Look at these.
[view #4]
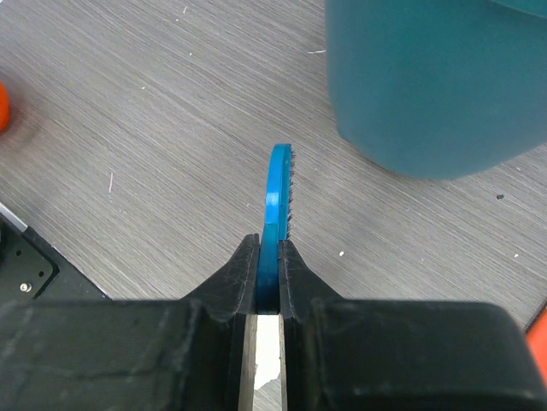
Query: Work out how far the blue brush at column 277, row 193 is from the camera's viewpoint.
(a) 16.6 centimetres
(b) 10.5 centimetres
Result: (a) 16.6 centimetres
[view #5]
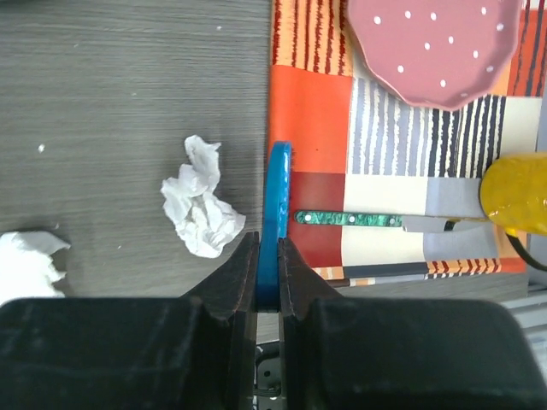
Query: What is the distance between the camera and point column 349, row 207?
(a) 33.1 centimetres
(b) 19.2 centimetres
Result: (a) 33.1 centimetres
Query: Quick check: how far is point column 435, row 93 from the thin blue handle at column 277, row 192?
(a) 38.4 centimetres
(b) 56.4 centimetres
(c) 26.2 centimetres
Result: (c) 26.2 centimetres
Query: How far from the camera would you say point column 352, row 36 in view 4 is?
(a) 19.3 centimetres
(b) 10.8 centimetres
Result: (a) 19.3 centimetres
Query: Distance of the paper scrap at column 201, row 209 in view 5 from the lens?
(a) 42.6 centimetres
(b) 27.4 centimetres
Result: (b) 27.4 centimetres
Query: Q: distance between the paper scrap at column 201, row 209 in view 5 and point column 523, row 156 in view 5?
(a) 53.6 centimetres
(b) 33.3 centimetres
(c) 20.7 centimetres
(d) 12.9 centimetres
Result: (b) 33.3 centimetres
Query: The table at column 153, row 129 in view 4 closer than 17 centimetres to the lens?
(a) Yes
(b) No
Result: (b) No
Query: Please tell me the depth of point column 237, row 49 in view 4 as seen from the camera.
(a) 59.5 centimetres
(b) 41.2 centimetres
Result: (b) 41.2 centimetres
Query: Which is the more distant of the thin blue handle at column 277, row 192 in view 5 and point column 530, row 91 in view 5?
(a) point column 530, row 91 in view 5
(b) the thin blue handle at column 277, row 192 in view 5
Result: (a) point column 530, row 91 in view 5
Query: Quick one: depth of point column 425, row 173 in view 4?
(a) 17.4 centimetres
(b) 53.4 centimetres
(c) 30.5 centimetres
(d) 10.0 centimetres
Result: (c) 30.5 centimetres
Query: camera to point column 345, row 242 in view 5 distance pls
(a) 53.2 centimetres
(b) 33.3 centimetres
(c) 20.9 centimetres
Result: (b) 33.3 centimetres
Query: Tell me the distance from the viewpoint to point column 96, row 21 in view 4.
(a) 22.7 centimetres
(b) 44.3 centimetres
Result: (b) 44.3 centimetres
